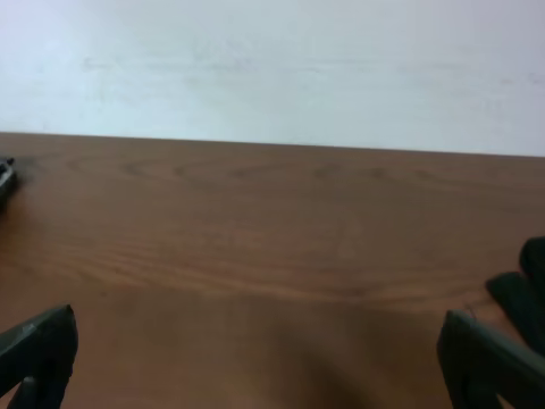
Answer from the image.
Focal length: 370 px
the white wall at [261, 57] observed depth (centimetres): 59.8
farther object (the point at [117, 327] | the point at [148, 232]): point at [148, 232]
the point at [174, 136] depth value (centimetres): 70.8
camera-to-point at [162, 120] distance (centimetres): 68.8
the point at [41, 80] depth estimate (centimetres): 66.6
depth to the point at [390, 283] (centimetres): 44.0
the point at [157, 335] z-depth (centimetres): 38.5
